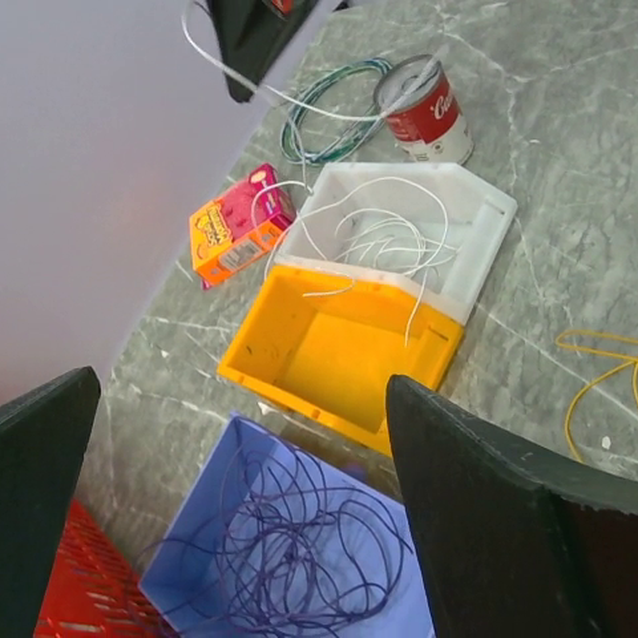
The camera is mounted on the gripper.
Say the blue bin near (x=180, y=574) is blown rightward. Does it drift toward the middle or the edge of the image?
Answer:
the middle
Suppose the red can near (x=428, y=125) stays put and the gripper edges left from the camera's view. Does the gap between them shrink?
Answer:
no
